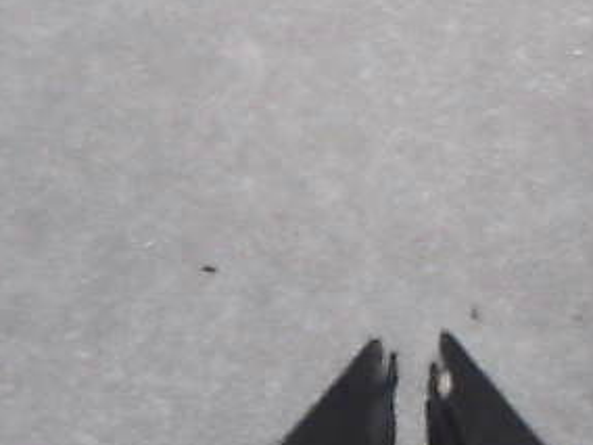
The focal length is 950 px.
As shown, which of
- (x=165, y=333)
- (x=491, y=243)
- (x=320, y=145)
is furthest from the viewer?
(x=320, y=145)

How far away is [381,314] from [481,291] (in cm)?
3.0

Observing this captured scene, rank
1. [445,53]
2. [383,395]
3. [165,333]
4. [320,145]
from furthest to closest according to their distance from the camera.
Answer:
[445,53] → [320,145] → [165,333] → [383,395]

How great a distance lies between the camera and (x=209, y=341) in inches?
9.84

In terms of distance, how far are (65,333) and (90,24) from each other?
5.47 inches

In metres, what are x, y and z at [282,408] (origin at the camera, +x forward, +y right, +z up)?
(0.236, -0.003, -0.045)

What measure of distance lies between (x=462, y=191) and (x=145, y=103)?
0.108m

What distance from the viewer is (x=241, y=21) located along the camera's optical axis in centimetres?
35.3

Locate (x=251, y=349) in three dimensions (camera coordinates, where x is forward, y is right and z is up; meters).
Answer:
(0.248, -0.011, -0.032)

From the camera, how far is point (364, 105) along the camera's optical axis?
1.051 feet

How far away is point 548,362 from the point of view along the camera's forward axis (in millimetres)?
247

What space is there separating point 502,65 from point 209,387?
0.554ft

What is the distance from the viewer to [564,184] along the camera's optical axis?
0.296 metres

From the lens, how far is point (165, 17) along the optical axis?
352 millimetres

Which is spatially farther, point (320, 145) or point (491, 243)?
point (320, 145)

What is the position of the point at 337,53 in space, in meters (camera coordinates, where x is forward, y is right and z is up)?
(0.341, 0.014, 0.061)

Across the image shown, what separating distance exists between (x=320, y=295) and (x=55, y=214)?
0.263 feet

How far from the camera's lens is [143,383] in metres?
0.241

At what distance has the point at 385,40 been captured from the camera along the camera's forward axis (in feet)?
1.141

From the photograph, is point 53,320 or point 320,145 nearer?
point 53,320

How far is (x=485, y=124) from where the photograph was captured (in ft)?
1.034

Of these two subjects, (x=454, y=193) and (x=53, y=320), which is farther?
(x=454, y=193)

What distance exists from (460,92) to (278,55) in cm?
6.6
